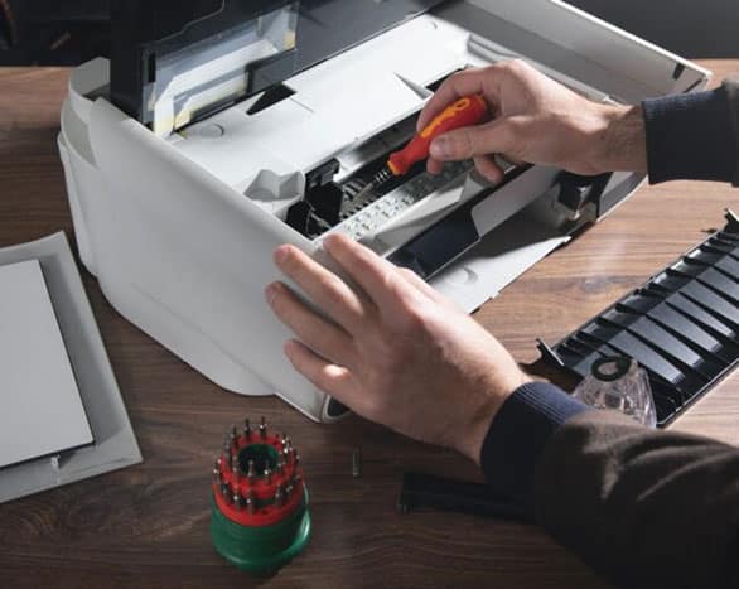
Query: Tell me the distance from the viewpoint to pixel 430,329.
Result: The camera depth at pixel 430,329 is 102.6cm.
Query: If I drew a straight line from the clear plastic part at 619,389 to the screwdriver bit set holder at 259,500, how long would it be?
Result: The direct distance between the clear plastic part at 619,389 and the screwdriver bit set holder at 259,500 works out to 25.9cm.
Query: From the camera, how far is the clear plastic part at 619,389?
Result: Along the camera's viewing axis, the clear plastic part at 619,389 is 109.9cm out.
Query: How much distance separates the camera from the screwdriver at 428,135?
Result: Seen from the camera, the screwdriver at 428,135 lies at a depth of 116.7cm.
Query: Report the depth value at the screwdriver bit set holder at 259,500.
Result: From the lens, the screwdriver bit set holder at 259,500 is about 101.6cm away.
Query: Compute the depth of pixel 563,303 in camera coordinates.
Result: Along the camera's viewing axis, pixel 563,303 is 123.5cm out.
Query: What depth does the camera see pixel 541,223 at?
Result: The distance from the camera to pixel 541,223 is 128.2cm.
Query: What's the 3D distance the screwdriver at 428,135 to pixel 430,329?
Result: The distance separating the screwdriver at 428,135 and pixel 430,329 is roughly 19.6cm.
